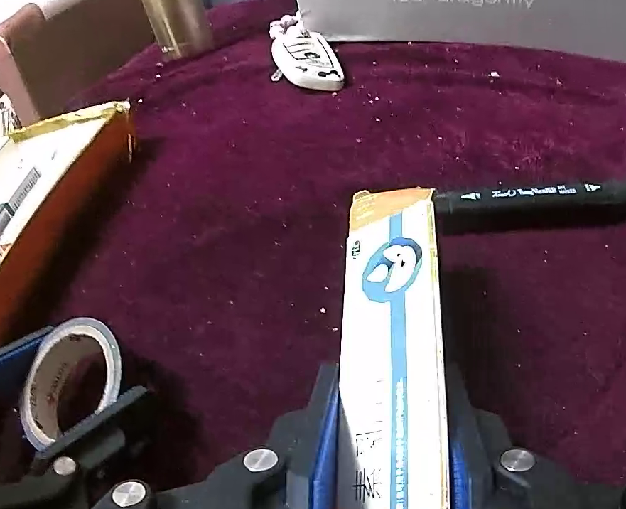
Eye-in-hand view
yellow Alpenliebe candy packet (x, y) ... not in view
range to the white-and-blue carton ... 0.098 m
